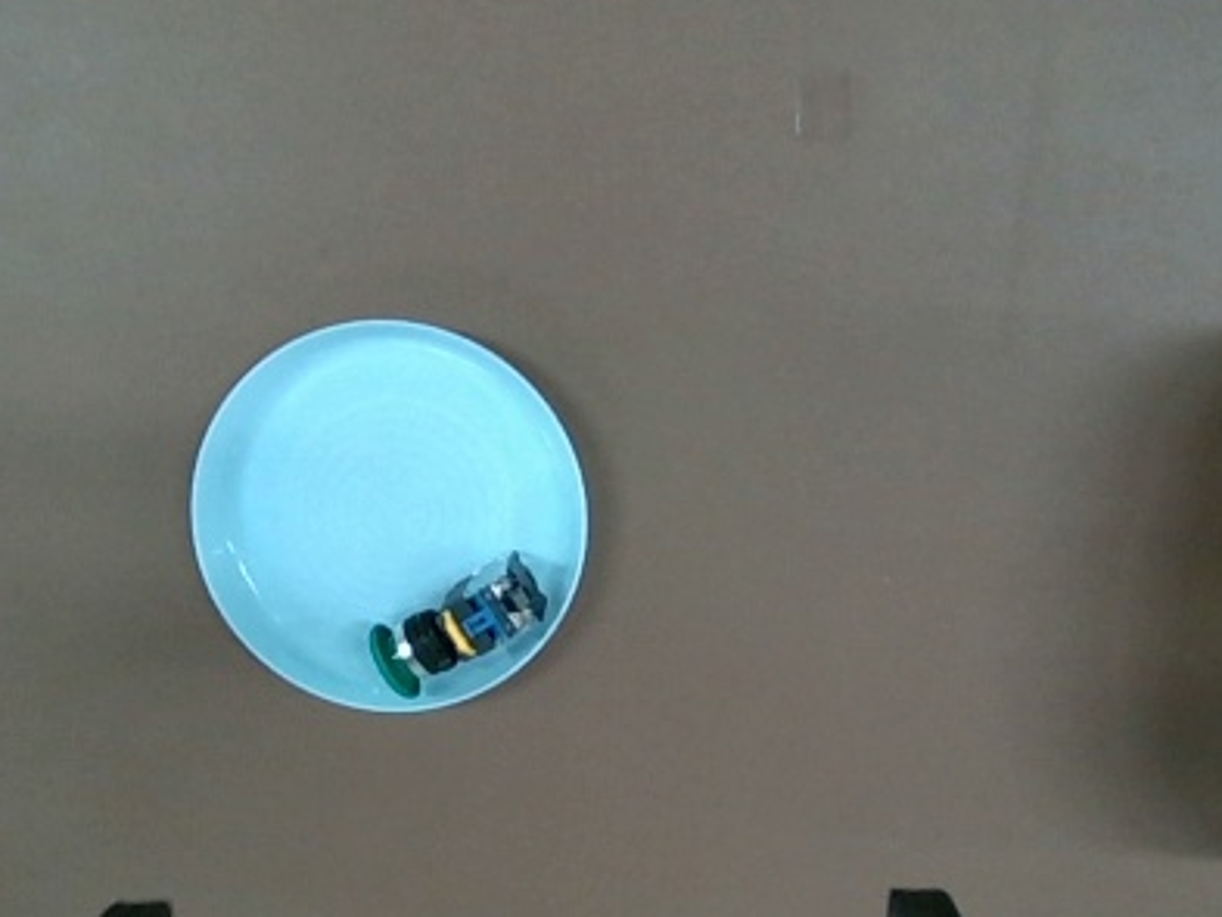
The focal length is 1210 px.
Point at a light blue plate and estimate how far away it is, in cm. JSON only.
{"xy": [380, 458], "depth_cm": 57.0}
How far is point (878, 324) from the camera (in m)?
0.552
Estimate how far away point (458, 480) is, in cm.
57.0
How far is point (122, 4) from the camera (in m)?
0.543
